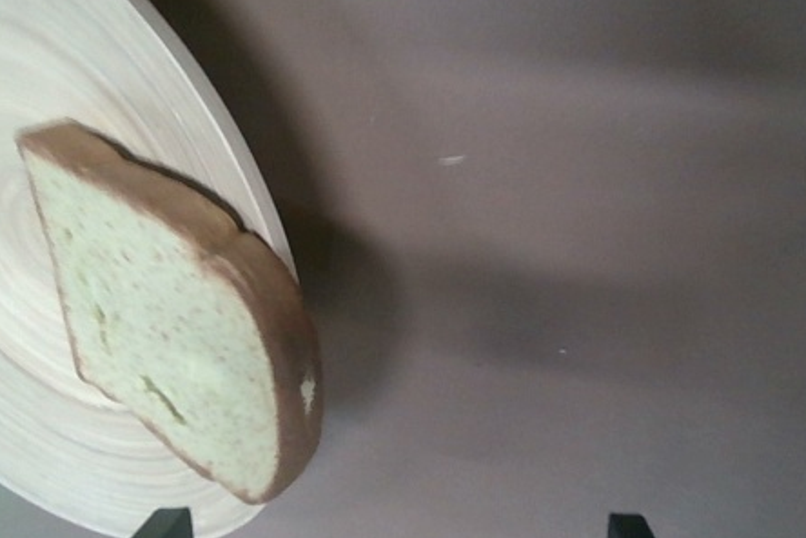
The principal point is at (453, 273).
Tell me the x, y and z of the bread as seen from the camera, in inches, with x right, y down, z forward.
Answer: (-3.5, 0.7, 9.2)
